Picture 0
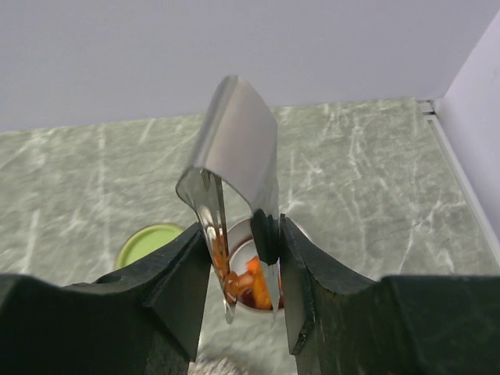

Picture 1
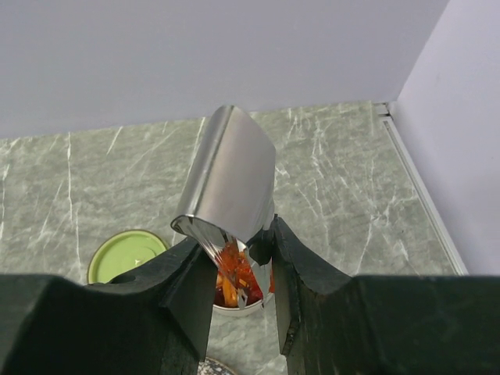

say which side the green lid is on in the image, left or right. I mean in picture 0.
left
